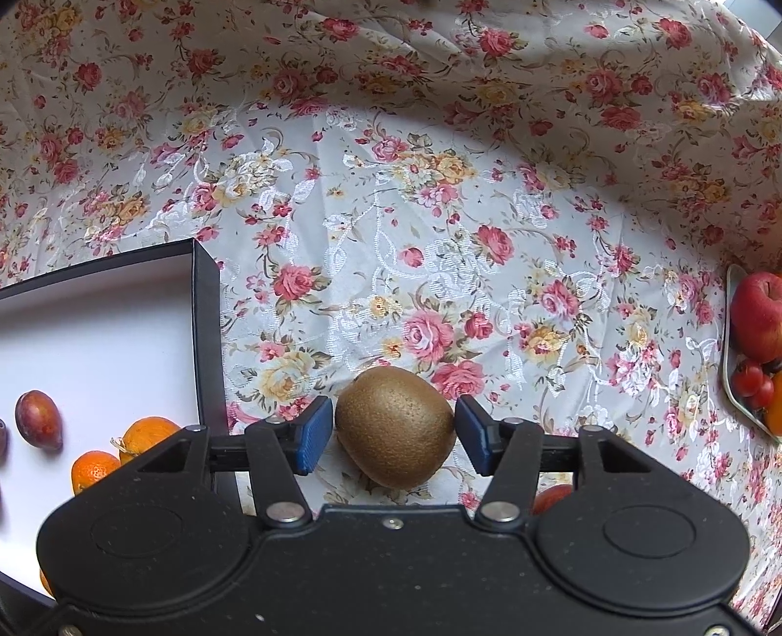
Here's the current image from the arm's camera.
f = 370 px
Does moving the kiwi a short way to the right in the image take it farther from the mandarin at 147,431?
yes
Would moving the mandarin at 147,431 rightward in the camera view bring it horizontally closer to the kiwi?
yes
